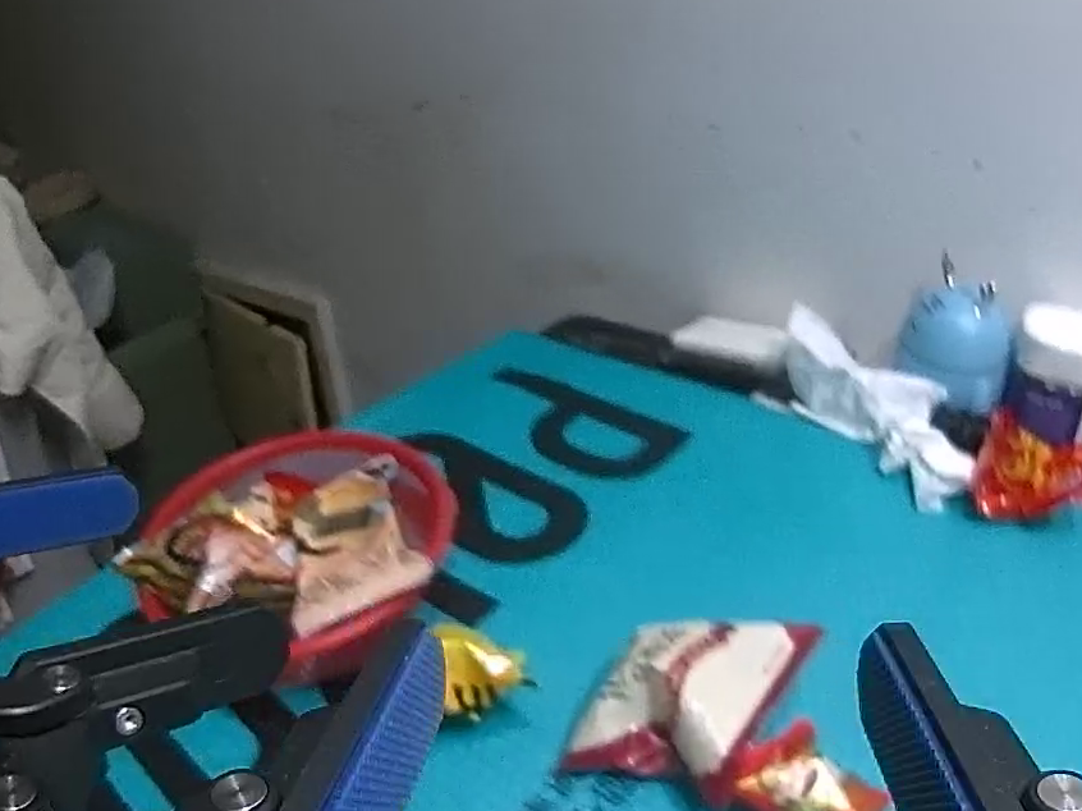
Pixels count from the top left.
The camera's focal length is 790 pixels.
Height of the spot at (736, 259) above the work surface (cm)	6.8
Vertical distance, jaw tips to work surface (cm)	20.3
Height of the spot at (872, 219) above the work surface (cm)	12.4
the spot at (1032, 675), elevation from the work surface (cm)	0.0
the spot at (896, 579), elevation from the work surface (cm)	0.0
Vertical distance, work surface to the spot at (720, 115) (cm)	18.8
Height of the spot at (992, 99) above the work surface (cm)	23.0
